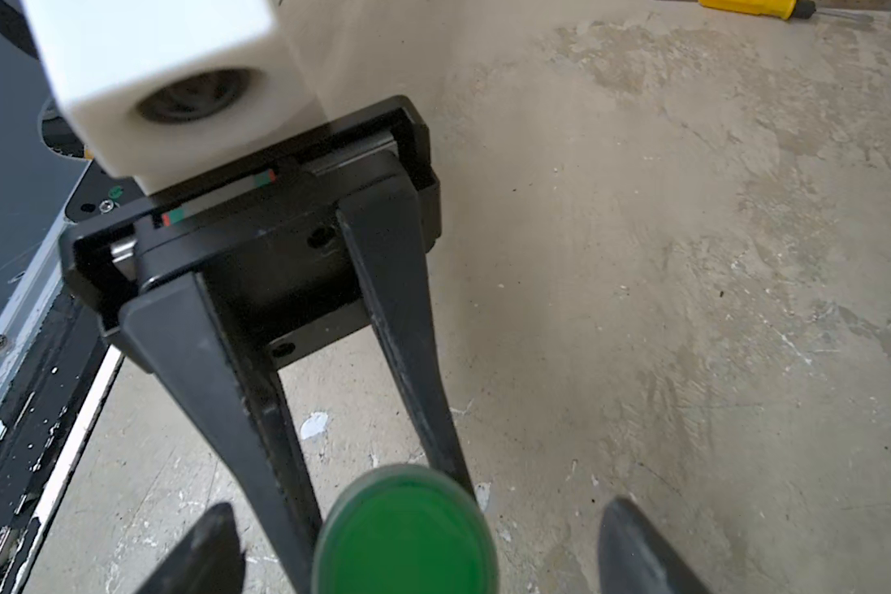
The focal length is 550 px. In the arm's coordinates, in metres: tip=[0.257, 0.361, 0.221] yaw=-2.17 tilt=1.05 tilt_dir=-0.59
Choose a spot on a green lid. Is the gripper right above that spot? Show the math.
Green lid: at (405, 574)
Going straight down, the gripper lands at: (419, 534)
Error right in the picture ≈ -0.002 m
Error up in the picture ≈ -0.006 m
Picture right, in the arm's axes = (cos(yaw), sin(yaw)) = (cos(-2.17), sin(-2.17)) = (-0.564, -0.826)
Picture up, in the arm's axes = (-sin(yaw), cos(yaw)) = (0.826, -0.564)
Move = error right * picture right + error up * picture up = -0.002 * (-0.564, -0.826) + (-0.006) * (0.826, -0.564) = (-0.004, 0.005) m
Target = tip + move = (0.257, 0.361) + (-0.004, 0.005) = (0.253, 0.366) m
Length of the move = sqrt((-0.004)^2 + 0.005^2) = 0.006 m
Lined up (within 0.02 m)? 0.006 < 0.02, so yes
